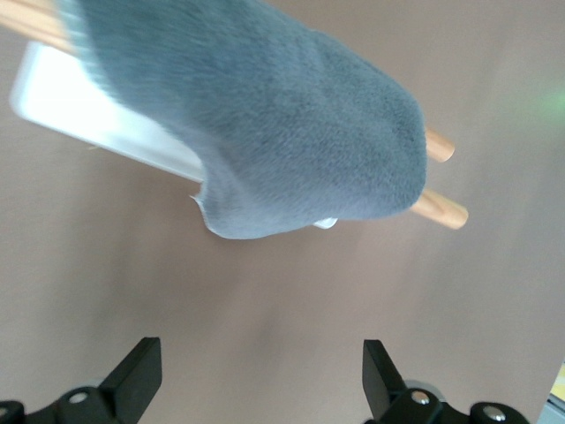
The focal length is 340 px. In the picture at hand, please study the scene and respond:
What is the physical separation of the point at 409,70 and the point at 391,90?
0.609ft

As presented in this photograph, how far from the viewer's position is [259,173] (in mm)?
136

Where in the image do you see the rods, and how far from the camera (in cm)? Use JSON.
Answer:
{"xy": [440, 209], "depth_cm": 18.8}

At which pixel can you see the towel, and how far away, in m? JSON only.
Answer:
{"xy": [266, 116], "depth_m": 0.127}

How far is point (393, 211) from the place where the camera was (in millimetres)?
166

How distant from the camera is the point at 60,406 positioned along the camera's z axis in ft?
0.326

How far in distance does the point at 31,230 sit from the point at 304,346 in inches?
9.46

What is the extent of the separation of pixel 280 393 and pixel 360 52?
31.7cm

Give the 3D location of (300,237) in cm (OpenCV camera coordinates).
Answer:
(1.3, 1.9, 29.8)

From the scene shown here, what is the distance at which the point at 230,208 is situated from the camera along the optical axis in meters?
0.148

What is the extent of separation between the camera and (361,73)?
0.148m

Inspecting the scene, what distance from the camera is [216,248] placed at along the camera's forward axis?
0.269m

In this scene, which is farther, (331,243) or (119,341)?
(331,243)

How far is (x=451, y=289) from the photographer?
400 mm

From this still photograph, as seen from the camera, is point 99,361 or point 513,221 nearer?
point 99,361

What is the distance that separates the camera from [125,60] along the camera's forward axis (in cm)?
10.8

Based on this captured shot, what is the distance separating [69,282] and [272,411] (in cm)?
21.8

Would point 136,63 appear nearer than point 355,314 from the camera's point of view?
Yes

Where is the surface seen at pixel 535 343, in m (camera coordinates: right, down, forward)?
(0.377, 0.192, 0.511)
